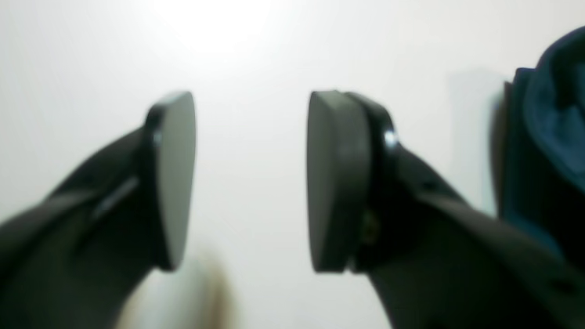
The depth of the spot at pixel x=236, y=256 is 18.7 cm.
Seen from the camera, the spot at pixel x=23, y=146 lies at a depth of 16.8 cm.
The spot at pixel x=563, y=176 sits 21.5 cm from the camera.
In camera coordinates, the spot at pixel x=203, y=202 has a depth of 18.6 cm.
